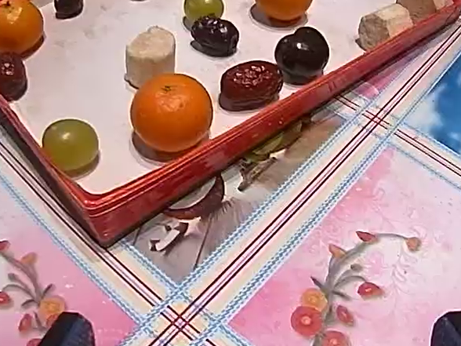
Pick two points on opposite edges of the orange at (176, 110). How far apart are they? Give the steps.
Real span ≈ 3.6 cm
Edges: (132, 125), (210, 99)
Span in pixels = √((210 − 132)² + (125 − 99)²) = 82 px
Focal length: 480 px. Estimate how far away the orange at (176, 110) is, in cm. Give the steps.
Distance = focal length × real span / span in pixels = 480 × 3.6 / 82 = 21.1 cm
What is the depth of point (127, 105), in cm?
23.4
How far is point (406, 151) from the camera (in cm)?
23.3
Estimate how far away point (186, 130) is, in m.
0.201
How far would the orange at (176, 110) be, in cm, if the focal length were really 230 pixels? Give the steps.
Distance = focal length × real span / span in pixels = 230 × 3.6 / 82 = 10.1 cm
